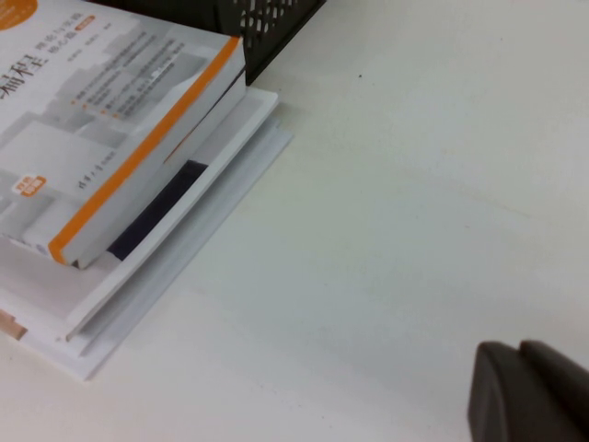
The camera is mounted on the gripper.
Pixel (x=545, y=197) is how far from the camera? 353 millimetres
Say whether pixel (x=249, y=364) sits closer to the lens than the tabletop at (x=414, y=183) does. yes
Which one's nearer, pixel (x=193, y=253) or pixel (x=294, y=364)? pixel (x=294, y=364)
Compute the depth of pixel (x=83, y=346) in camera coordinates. 284 millimetres
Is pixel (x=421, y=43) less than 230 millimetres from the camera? no
